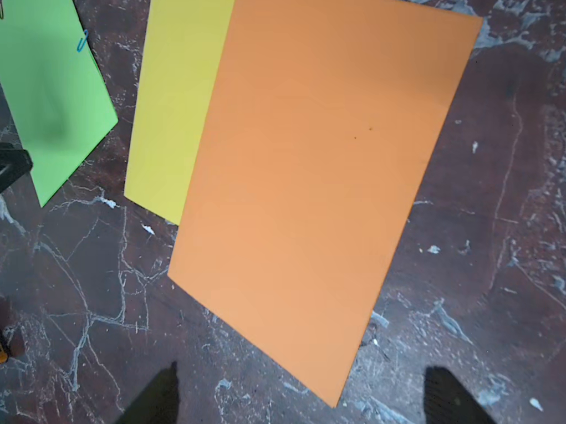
<question>fingertips to the orange sheet seen at 317,169, forward component along the approach axis only, in centimeters?</question>
<answer>around 13.4 cm</answer>
<question>The orange sheet seen at 317,169, left or right of the fingertips, and how much, in centimeters?</question>
<answer>0.9 cm right</answer>
